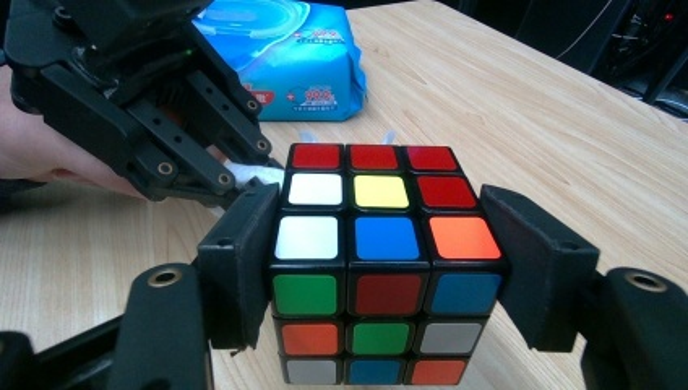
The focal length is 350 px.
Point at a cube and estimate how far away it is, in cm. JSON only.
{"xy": [377, 244], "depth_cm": 7.4}
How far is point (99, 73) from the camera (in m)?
0.129
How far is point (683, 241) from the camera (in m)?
0.241
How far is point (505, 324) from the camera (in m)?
0.193
